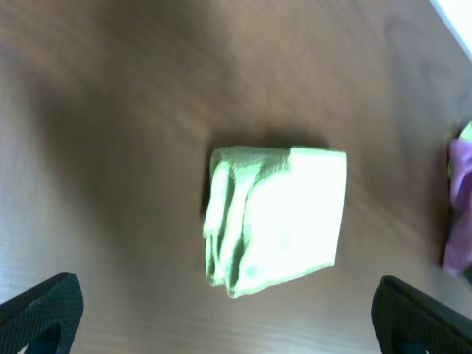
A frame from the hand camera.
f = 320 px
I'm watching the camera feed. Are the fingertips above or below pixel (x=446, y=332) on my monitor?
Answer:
above
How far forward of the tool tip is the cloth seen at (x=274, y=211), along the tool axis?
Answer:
14.8cm
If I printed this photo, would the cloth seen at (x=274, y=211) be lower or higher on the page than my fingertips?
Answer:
higher
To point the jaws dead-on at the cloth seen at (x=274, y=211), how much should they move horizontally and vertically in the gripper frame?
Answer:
right by 4.1cm, down by 6.6cm
